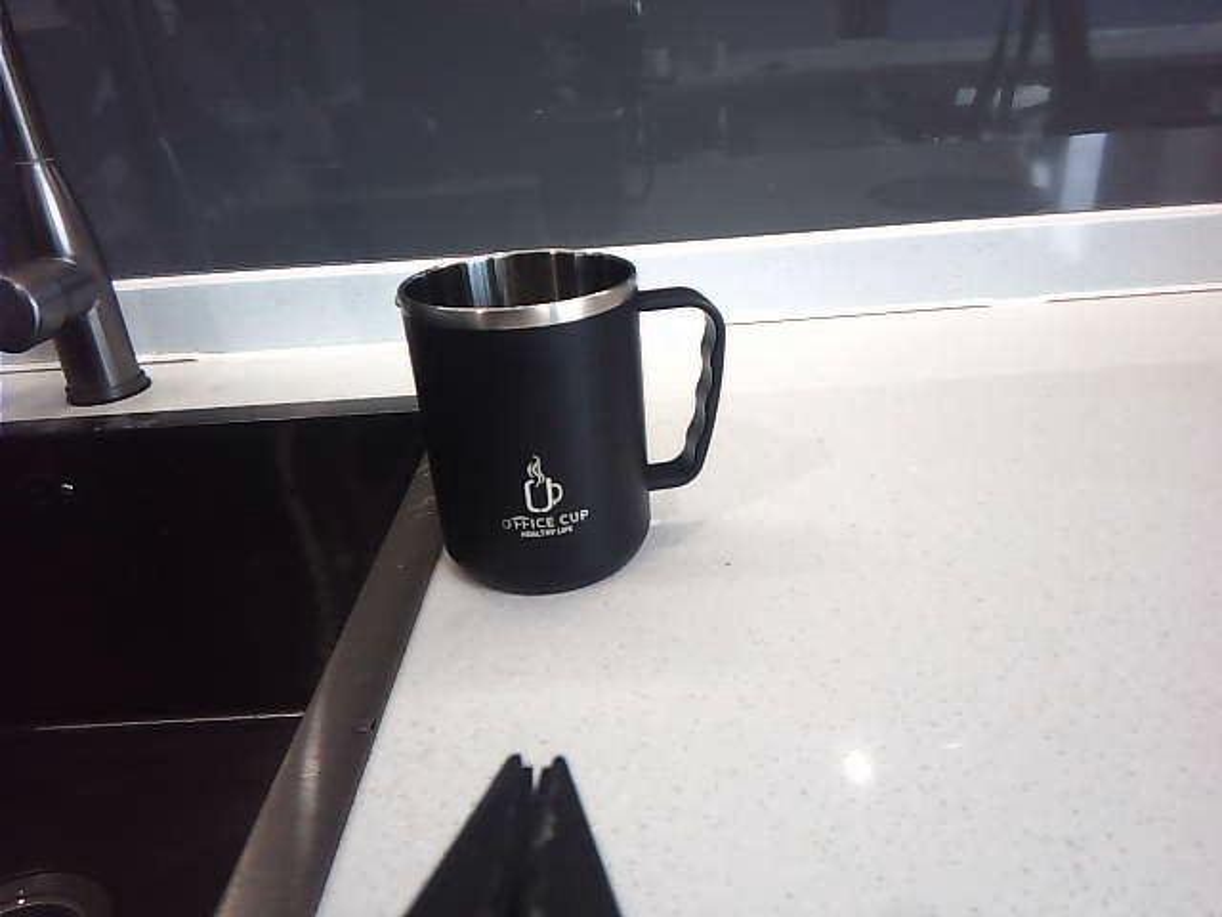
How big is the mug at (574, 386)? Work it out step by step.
True size ≈ 12.8 cm
Edge pixels: (548, 251), (611, 572)
Size in the image = √((611 − 548)² + (572 − 251)²) = 327 px
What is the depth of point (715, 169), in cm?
57.6
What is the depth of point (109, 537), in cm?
50.4
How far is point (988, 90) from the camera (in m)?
0.557
